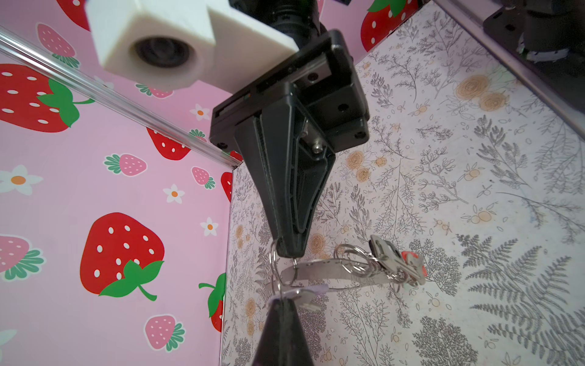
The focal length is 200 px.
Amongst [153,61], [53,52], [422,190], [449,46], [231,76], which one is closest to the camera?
[153,61]

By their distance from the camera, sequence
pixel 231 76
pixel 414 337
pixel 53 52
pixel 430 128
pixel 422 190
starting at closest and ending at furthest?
pixel 231 76, pixel 414 337, pixel 422 190, pixel 430 128, pixel 53 52

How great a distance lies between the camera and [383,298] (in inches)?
12.39

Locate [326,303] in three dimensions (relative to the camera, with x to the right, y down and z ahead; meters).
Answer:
(0.078, 0.190, 0.376)

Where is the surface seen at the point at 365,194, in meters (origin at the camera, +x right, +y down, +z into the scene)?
(0.156, 0.003, 0.389)

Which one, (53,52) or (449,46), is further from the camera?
(53,52)

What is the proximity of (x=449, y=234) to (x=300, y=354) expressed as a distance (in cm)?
31.5

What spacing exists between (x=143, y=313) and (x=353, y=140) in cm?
58.9

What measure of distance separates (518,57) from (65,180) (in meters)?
0.867

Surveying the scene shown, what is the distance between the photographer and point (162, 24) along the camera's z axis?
6.1cm

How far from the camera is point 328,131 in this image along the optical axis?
5.71 inches

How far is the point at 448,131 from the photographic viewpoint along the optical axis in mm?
324

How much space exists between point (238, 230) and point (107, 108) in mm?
509

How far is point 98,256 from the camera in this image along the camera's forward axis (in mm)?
464

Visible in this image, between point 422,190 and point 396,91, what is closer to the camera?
point 422,190

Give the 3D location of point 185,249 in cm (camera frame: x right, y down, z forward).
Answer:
(-29.1, 15.7, 60.7)

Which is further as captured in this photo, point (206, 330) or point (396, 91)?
point (206, 330)

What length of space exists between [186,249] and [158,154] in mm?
298

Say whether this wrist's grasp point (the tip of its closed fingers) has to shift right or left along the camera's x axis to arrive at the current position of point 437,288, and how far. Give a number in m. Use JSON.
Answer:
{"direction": "right", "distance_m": 0.207}

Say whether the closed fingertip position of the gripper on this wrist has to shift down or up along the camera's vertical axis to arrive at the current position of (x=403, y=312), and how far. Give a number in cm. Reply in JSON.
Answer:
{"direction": "down", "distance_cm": 10.9}

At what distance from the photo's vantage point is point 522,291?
0.736ft

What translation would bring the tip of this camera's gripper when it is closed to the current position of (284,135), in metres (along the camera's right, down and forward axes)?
(0.001, -0.080, 0.017)

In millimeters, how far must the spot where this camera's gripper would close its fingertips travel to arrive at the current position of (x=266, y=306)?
428

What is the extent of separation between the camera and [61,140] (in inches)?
19.45

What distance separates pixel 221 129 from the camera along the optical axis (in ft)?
0.458

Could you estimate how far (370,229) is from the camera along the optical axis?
1.189ft

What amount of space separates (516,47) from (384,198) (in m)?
0.259
